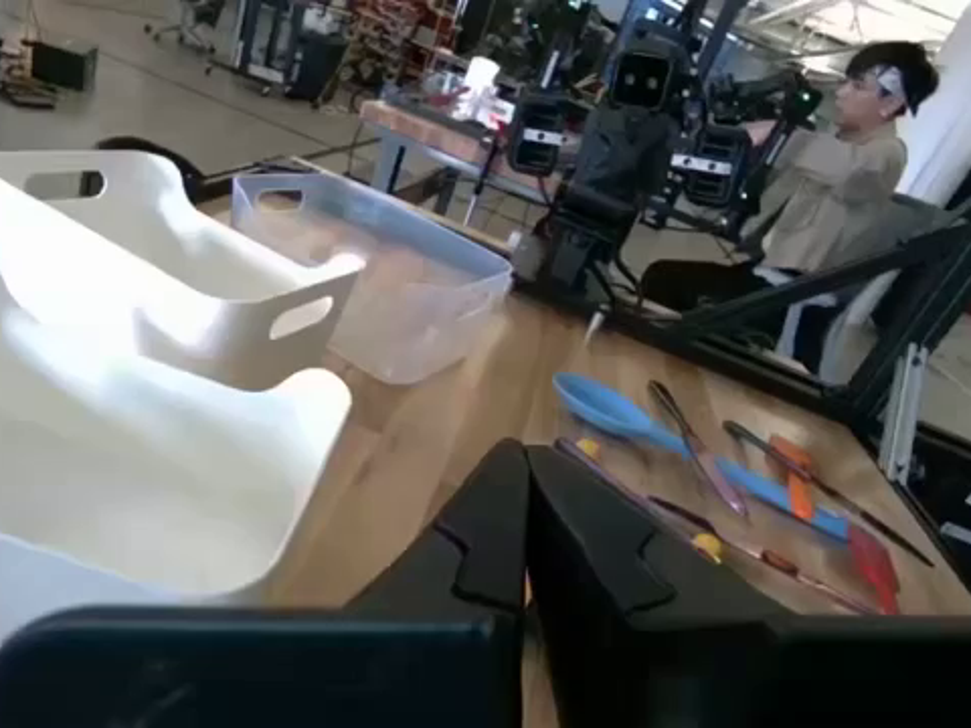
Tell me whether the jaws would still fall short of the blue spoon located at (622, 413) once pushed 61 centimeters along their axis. Nope
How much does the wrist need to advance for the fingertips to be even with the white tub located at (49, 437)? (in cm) 17.6 centimeters
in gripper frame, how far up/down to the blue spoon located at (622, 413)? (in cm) 15.5 centimeters down
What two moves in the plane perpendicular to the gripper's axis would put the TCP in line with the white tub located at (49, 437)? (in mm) 202 millimeters left, then 78 millimeters down
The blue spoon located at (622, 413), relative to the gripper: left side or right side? Right
